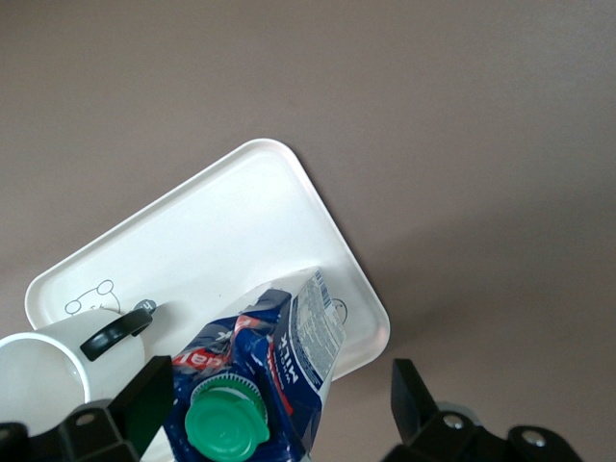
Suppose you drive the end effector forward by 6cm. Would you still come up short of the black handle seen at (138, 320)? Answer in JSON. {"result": true}
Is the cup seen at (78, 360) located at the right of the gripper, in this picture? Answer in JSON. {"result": false}
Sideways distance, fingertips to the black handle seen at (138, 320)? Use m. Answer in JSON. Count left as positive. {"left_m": 0.134}
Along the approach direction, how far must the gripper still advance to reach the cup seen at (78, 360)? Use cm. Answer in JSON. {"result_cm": 11.0}
